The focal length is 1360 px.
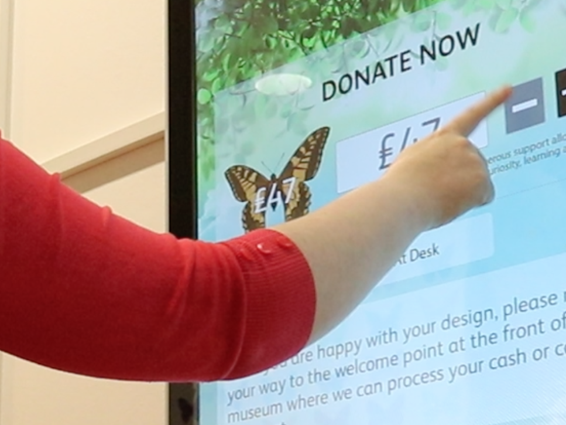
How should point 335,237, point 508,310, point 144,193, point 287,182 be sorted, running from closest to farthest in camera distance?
point 335,237 → point 508,310 → point 287,182 → point 144,193

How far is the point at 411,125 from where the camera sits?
140 centimetres

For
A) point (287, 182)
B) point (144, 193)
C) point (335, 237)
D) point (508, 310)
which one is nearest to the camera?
point (335, 237)

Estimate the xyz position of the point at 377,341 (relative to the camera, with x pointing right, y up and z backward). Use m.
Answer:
(0.10, -0.13, -1.37)

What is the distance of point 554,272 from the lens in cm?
121

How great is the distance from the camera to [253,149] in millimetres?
1560

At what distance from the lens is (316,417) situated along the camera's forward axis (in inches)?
55.7

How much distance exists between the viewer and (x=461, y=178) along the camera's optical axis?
1071 mm

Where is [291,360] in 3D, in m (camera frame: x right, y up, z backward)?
(0.01, -0.16, -1.47)

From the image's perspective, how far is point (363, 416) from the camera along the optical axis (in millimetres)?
1363

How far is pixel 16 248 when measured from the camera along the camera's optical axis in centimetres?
87

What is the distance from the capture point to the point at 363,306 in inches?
55.1

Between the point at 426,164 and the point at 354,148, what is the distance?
15.2 inches

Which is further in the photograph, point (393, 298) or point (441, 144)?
point (393, 298)

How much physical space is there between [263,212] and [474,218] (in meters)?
0.31

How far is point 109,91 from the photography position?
2057 millimetres

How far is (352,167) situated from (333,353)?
0.65ft

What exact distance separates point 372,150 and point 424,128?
7 cm

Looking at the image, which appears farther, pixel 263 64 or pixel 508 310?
pixel 263 64

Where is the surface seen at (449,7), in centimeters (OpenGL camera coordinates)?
(17, 21, -139)

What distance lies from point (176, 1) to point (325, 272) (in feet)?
2.72

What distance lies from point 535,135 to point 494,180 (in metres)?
0.06
